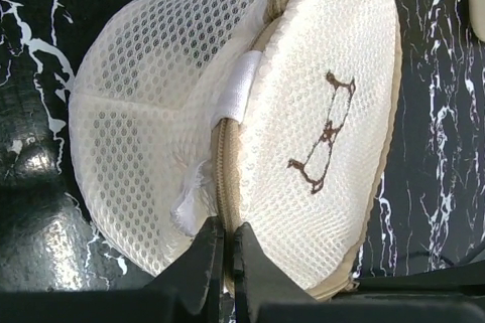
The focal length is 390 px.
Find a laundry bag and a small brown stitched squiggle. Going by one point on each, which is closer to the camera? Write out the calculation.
Laundry bag: pixel (233, 100), depth ≈ 12.2 cm
Small brown stitched squiggle: pixel (330, 132), depth ≈ 17.7 cm
Compare the depths: 12.2 < 17.7
Closer to the camera: laundry bag
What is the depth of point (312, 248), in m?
0.187
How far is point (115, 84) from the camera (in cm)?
16.4
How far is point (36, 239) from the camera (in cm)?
19.6
